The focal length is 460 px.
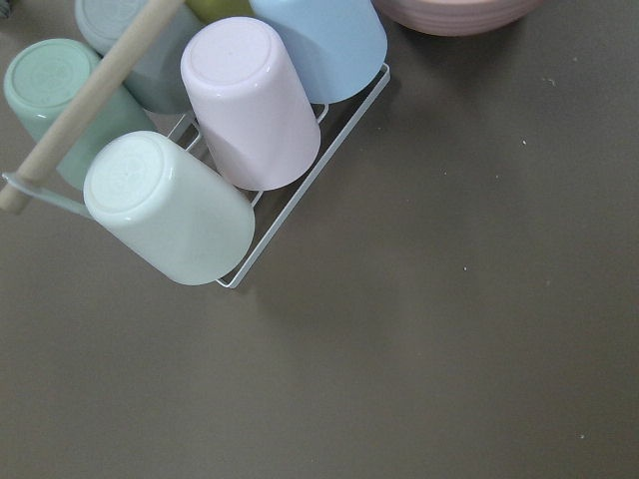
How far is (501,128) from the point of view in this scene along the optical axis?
372mm

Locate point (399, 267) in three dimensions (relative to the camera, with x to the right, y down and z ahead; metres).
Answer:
(0.063, 0.020, 0.368)

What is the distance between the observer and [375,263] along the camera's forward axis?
37.2cm

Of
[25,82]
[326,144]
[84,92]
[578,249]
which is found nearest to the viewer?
[84,92]

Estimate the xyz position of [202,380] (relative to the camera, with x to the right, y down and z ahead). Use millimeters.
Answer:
(-97, 114, 382)

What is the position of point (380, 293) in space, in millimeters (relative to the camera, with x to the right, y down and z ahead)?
(48, 41, 367)

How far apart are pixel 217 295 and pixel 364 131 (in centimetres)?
18.7

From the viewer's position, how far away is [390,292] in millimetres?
366

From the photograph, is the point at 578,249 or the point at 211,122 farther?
the point at 578,249

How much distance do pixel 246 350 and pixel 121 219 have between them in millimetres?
179

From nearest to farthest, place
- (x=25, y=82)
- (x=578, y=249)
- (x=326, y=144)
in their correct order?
(x=25, y=82) → (x=578, y=249) → (x=326, y=144)

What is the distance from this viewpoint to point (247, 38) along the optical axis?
0.250 metres

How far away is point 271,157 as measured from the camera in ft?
0.931

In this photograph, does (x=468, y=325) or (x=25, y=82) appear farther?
(x=468, y=325)

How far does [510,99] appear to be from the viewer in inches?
14.77

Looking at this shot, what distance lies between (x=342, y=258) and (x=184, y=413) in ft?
0.594

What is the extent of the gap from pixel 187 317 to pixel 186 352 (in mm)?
29

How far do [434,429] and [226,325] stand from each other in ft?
0.597

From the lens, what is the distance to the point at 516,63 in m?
0.379

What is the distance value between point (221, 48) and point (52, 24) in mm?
336

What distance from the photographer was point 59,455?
0.393 meters

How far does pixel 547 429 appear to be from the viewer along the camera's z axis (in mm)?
329

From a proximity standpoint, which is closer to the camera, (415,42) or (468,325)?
(468,325)
